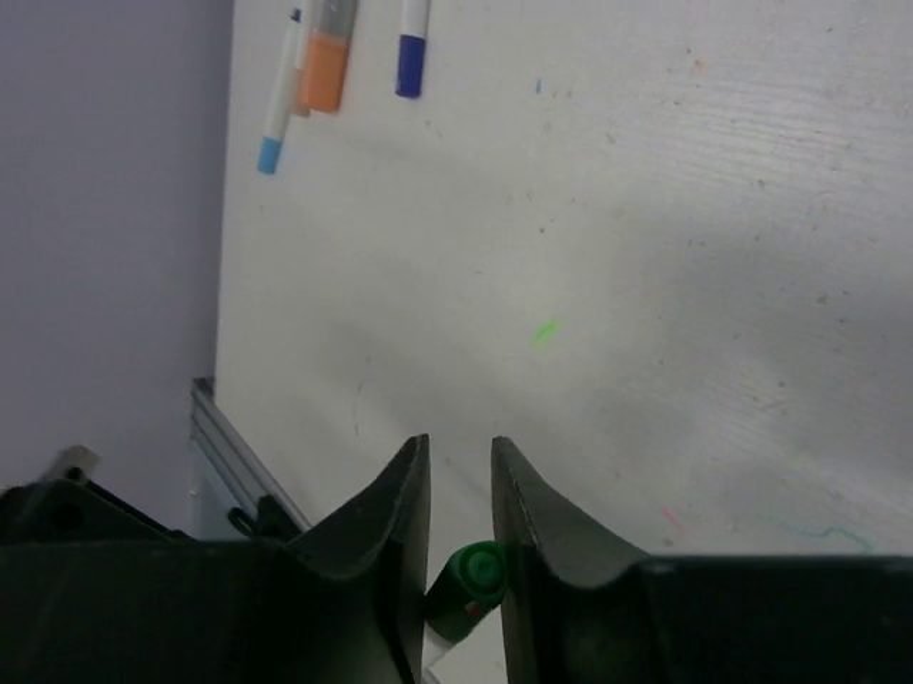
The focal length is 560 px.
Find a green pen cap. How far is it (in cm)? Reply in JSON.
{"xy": [467, 590], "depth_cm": 10.6}
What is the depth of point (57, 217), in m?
0.48
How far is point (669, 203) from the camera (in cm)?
21.2
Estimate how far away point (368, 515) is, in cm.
9.5
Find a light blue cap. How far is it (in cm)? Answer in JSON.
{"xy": [271, 146], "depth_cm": 42.9}
